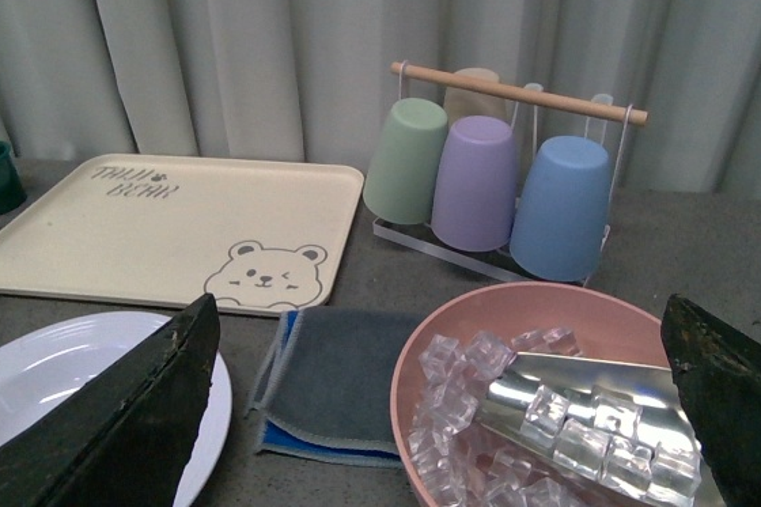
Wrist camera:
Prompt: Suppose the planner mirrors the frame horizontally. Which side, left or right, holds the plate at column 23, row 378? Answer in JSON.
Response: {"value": "right"}

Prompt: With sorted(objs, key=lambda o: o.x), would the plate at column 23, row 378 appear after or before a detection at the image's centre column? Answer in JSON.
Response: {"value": "before"}

